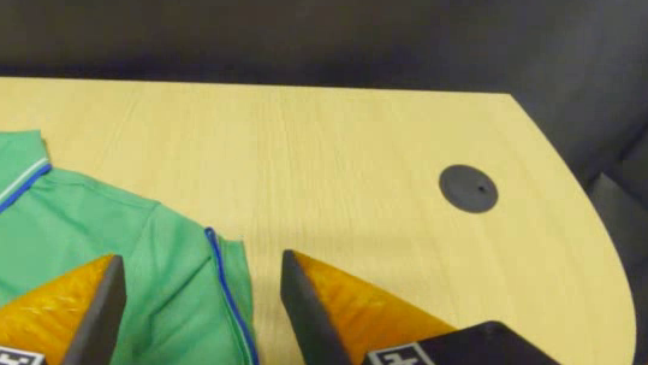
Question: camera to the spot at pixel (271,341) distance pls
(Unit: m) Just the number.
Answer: 0.189

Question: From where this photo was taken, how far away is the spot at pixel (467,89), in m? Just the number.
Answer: 0.438

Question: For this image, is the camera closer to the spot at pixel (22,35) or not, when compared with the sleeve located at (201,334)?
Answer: no

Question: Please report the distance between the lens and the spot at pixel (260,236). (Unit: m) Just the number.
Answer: 0.234

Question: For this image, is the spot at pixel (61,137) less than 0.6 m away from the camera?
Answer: yes

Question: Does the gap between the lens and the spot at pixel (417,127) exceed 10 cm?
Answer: yes

